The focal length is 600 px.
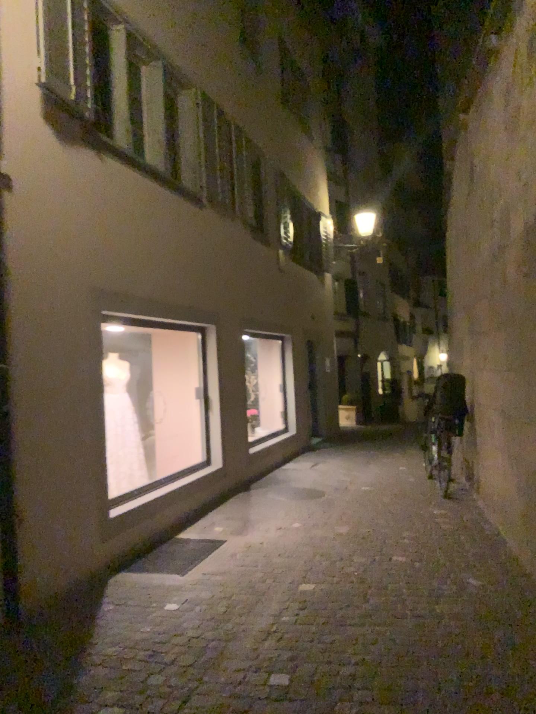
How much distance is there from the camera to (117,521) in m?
4.95

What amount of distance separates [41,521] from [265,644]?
5.80 ft

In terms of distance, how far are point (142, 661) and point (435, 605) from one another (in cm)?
171

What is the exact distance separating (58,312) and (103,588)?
1.99 meters

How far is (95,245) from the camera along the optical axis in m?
4.83

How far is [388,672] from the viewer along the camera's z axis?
114 inches

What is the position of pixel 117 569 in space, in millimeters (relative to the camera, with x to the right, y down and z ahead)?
(-1155, 1699, 4625)

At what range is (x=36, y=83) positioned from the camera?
417 cm

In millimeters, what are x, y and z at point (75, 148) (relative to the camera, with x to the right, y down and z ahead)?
(-1498, -1578, 4688)

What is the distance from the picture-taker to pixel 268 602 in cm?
383

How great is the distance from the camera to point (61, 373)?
4.40 m

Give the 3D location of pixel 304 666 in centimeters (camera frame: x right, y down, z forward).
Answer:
(19, 160, 301)

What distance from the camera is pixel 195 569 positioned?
4512 mm

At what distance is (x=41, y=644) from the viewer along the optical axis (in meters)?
3.39

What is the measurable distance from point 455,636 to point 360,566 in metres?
1.22

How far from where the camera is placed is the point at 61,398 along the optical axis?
4.39 m
